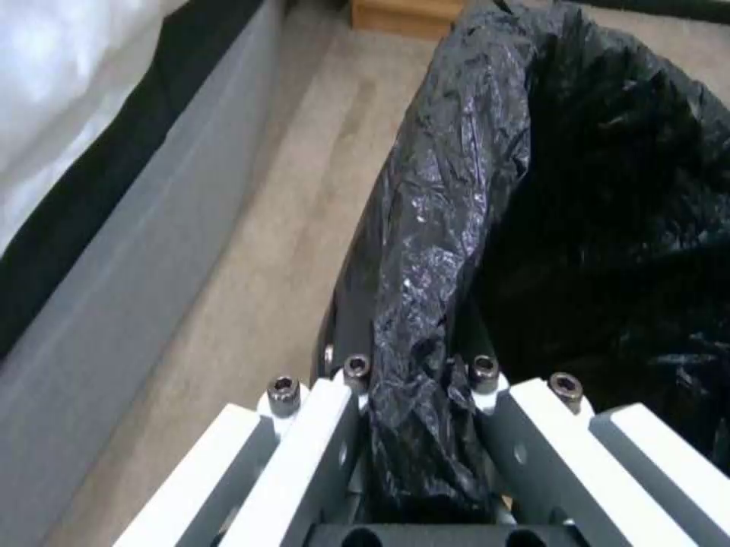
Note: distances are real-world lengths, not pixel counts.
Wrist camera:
The straight-line distance between the point at x=96, y=339 and the point at x=632, y=272 is 20.7 inches.
Relative to the camera, the point at x=136, y=30 sits at a depth of 15.1 inches.
Comparing how far the point at x=632, y=272 and the point at x=131, y=373 are from the camera, the nearer is the point at x=632, y=272.
Relative to the camera, the point at x=96, y=339 sits at a depth of 17.3 inches.
Relative to the camera, the point at x=272, y=255 sits at a depth of 26.6 inches.
The point at x=136, y=30 and the point at x=257, y=373 are 14.1 inches apart.
The camera's distance to the point at x=125, y=280 comes out to 18.2 inches.
As far as I can tell, the point at x=257, y=373 is 22.2 inches from the camera.
